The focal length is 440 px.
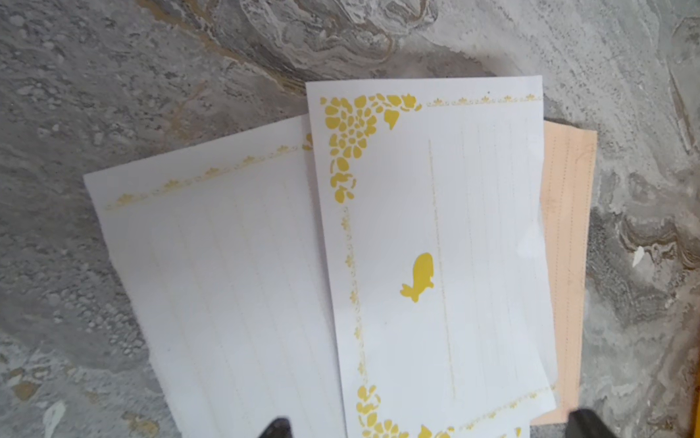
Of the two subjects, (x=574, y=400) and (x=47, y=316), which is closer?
(x=47, y=316)

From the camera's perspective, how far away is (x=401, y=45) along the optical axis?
0.18 m

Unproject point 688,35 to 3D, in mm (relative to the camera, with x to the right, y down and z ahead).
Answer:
(215, -109, 240)

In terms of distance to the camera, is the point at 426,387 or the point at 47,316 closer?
the point at 47,316

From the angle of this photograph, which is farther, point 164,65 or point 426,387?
point 426,387

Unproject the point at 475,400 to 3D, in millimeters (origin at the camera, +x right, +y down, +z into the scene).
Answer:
(55, 72, 189)

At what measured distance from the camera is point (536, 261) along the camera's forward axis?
0.648 ft

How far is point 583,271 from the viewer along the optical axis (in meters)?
0.21

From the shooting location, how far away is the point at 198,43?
0.16 metres

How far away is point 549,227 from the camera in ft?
0.68

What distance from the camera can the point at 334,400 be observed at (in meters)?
0.17

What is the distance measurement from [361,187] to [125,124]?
0.257 feet

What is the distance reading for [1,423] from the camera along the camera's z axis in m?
0.15

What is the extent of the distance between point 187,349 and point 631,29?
26.4 cm

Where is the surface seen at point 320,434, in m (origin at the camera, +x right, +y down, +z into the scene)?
(-0.009, 0.072, 0.172)

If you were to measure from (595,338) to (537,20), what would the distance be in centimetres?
15.8

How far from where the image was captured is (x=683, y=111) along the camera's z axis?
238mm

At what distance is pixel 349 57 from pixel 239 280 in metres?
0.09

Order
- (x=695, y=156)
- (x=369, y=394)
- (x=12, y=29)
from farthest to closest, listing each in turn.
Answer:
(x=695, y=156), (x=369, y=394), (x=12, y=29)

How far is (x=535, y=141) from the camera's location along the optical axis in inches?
7.62

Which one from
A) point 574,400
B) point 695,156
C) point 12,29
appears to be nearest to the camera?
point 12,29

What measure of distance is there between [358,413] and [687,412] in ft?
0.69

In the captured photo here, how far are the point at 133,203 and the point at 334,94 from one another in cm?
7.2
